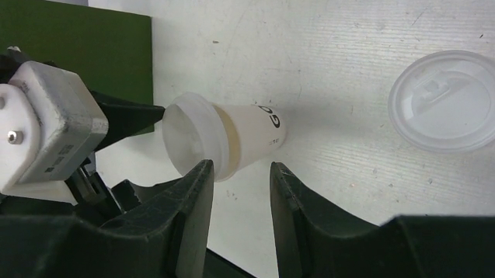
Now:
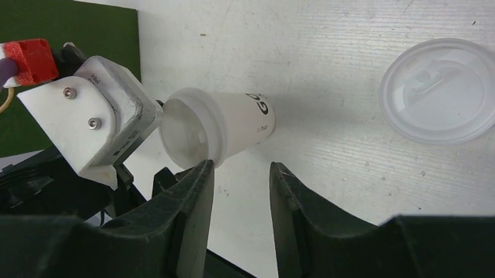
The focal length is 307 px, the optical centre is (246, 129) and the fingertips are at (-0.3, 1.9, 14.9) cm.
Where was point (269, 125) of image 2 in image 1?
[280, 137]
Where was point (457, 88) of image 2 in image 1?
[464, 98]
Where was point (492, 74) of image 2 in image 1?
out of view
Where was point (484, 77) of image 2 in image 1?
[491, 88]
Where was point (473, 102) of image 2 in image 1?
[480, 112]
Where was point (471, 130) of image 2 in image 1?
[478, 139]
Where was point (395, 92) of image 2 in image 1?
[403, 101]
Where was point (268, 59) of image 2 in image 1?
[279, 67]
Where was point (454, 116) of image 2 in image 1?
[461, 125]
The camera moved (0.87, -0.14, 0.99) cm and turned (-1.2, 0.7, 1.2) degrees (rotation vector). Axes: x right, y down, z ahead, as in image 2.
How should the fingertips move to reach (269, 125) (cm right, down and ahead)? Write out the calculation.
Same point in image 1: (280, 137)
Lens distortion: small
Without the rotation = (280, 137) rotated by (1.2, -0.7, -1.2) degrees = (276, 130)
Parallax in x = 276 - 269 = 7 px, too small to triangulate
Estimated depth ≈ 37.4 cm
Right of the camera = (x - centre x) * depth / focal length = (269 - 246) * 37.4 / 307 = 2.8 cm
Down from the camera = (y - centre y) * depth / focal length = (125 - 129) * 37.4 / 307 = -0.5 cm
From the fingertips = (right, down, depth) - fingertips = (2.8, -0.5, 37.4) - (-0.3, 1.9, 14.9) = (3.1, -2.4, 22.5) cm
Between the fingers? no
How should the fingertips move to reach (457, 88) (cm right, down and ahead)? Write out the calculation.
Same point in image 1: (464, 98)
Lens distortion: small
Without the rotation = (464, 98) rotated by (1.2, -0.7, -1.2) degrees = (458, 87)
Parallax in x = 458 - 457 = 1 px, too small to triangulate
Estimated depth ≈ 25.5 cm
Right of the camera ≈ 17.8 cm
Down from the camera ≈ -3.5 cm
From the fingertips = (right, down, depth) - fingertips = (17.8, -3.5, 25.5) - (-0.3, 1.9, 14.9) = (18.1, -5.4, 10.6) cm
Between the fingers? no
